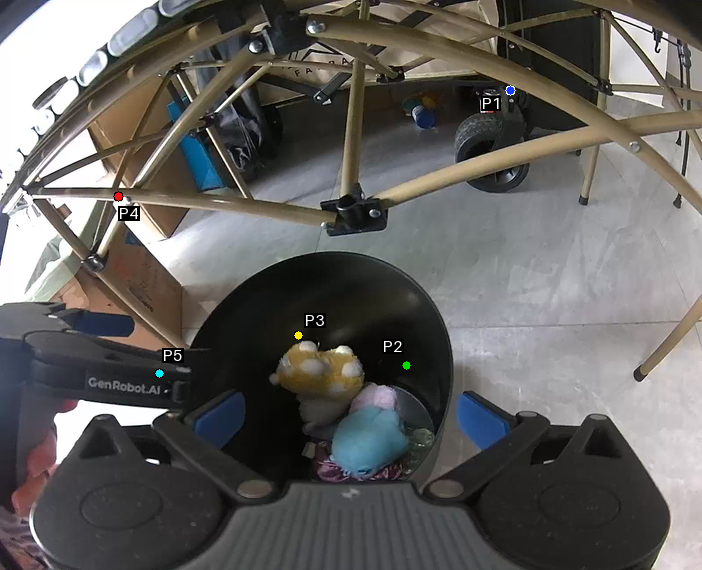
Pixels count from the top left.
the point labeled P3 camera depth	363 millimetres
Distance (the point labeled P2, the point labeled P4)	361 millimetres
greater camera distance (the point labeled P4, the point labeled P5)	the point labeled P4
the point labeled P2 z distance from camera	373 millimetres
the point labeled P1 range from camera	474 millimetres
